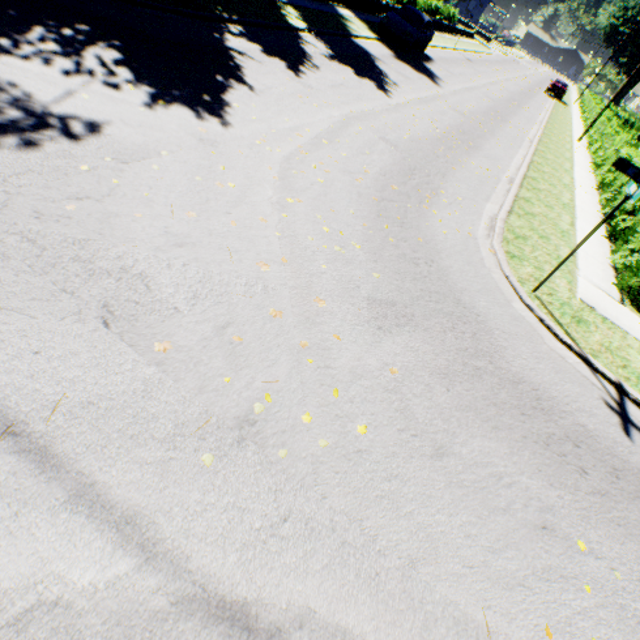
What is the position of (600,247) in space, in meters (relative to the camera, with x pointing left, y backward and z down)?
(-7.72, -10.74, -2.00)

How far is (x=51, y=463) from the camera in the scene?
2907mm

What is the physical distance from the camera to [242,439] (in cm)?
348

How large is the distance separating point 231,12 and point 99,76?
7.10 metres

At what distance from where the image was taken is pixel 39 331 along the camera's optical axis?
3.46m

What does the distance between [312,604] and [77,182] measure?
15.1 ft

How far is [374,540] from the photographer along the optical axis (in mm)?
3331

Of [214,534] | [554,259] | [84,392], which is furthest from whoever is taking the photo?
[554,259]

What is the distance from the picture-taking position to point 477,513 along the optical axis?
151 inches

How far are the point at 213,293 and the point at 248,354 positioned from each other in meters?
0.81

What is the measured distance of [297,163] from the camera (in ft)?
23.0

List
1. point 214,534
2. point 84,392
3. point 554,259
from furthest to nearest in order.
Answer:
point 554,259 → point 84,392 → point 214,534

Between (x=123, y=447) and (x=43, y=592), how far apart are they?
856 millimetres

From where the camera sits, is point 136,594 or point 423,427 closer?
point 136,594

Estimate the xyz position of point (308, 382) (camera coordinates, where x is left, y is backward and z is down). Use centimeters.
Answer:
(9, -409, 58)

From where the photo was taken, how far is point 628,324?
795 cm

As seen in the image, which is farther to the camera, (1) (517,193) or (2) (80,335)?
(1) (517,193)

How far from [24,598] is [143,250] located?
116 inches

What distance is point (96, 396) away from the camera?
328 cm

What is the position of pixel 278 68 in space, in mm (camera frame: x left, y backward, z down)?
(993, -10113, -6265)

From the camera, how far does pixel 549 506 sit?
420 cm

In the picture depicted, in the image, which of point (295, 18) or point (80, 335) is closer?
point (80, 335)

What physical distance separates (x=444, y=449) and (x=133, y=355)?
9.83 ft
